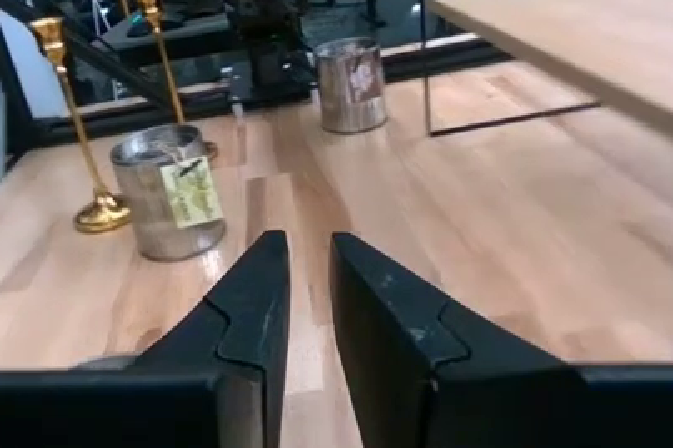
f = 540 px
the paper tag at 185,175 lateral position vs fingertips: Left 7 cm
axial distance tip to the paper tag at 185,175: 28 cm
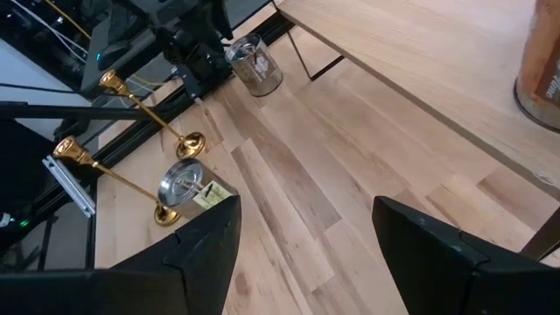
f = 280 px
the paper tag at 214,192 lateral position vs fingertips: Left 10 cm
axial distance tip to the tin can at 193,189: 23 cm
